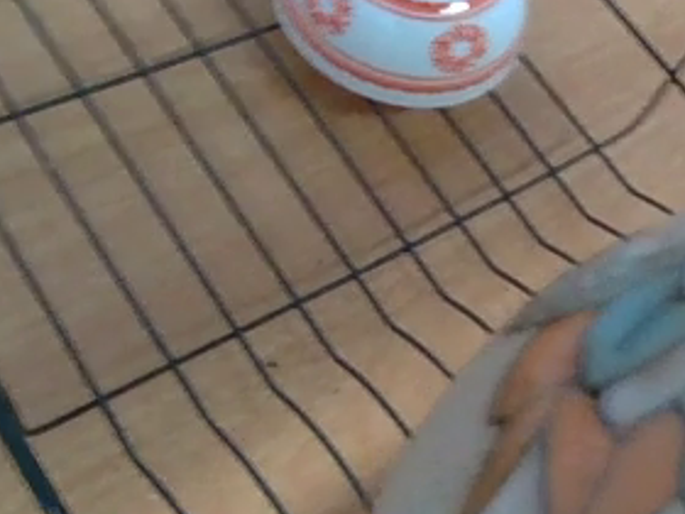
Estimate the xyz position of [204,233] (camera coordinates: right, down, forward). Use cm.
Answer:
(-5.4, -0.9, 38.8)

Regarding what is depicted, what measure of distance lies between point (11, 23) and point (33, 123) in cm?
5.2

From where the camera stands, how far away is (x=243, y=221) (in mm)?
391

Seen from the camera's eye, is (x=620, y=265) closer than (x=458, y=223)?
Yes

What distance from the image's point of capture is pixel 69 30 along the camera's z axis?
0.425 meters

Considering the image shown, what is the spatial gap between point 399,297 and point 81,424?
130 millimetres

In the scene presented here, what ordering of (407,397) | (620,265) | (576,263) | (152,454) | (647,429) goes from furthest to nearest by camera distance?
(576,263) → (407,397) → (152,454) → (620,265) → (647,429)

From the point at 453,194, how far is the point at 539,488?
35.3 cm

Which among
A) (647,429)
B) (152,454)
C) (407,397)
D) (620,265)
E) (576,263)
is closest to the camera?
(647,429)

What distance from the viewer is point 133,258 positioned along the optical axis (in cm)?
37.8

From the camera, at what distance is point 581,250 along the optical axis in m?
0.416

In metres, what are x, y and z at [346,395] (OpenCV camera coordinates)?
(0.002, 0.053, 0.365)

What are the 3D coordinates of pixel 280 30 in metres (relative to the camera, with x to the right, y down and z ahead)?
(-0.027, -0.102, 0.445)

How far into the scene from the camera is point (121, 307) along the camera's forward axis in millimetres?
368

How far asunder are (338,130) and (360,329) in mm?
95

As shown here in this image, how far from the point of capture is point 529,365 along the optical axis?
0.084m

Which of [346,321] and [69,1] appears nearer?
[346,321]

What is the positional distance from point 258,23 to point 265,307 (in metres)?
0.143

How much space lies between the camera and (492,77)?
1.359 feet

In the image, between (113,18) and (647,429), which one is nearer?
(647,429)

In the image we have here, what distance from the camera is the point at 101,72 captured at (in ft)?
1.370

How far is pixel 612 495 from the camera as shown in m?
0.063

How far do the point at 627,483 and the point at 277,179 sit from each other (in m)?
0.351
